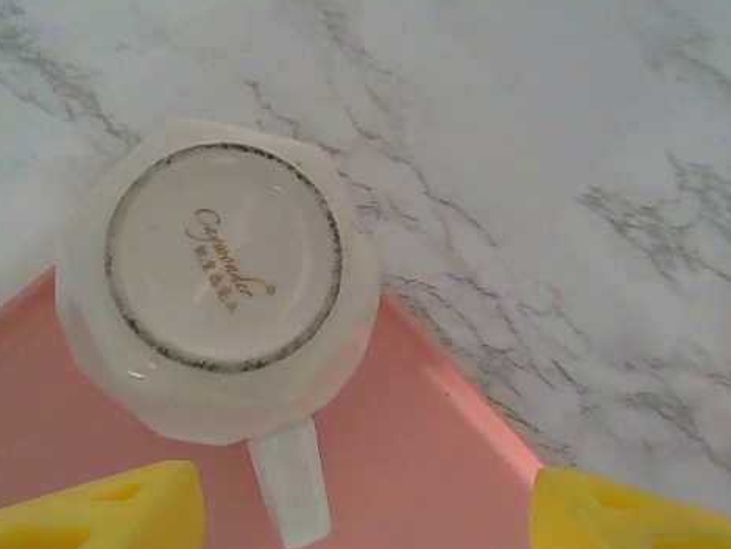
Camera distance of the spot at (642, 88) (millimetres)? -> 298
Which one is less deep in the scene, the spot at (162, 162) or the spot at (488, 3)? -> spot at (162, 162)
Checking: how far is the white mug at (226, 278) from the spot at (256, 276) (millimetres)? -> 6
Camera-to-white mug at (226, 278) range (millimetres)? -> 120
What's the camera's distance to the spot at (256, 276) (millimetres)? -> 121
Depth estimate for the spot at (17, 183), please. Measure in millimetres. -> 222
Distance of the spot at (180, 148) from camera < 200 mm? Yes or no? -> Yes
